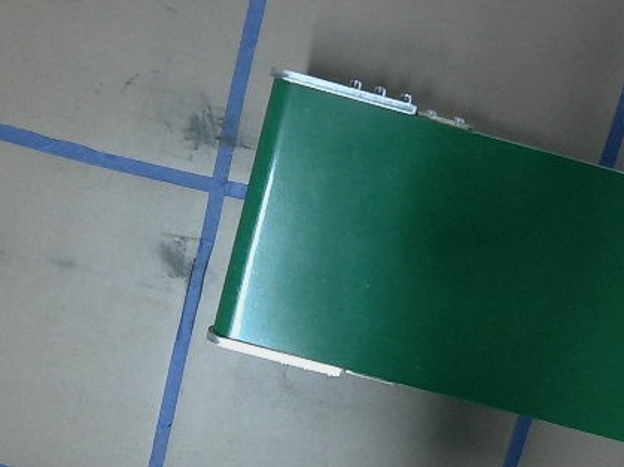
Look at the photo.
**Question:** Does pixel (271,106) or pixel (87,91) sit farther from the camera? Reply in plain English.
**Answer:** Given pixel (271,106) and pixel (87,91), the farther one from the lens is pixel (87,91).

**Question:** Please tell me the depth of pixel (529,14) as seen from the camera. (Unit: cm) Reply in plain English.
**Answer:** The camera depth at pixel (529,14) is 43.1 cm.

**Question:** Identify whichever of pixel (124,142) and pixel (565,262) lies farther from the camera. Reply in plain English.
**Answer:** As for pixel (124,142) and pixel (565,262), the farther away is pixel (124,142).

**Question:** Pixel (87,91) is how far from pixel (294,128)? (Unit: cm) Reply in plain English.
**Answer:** Pixel (294,128) and pixel (87,91) sit about 16.1 cm from each other.

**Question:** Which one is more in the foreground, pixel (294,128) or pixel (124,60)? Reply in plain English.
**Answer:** Pixel (294,128) and pixel (124,60) differ in depth, and the closer of them is pixel (294,128).

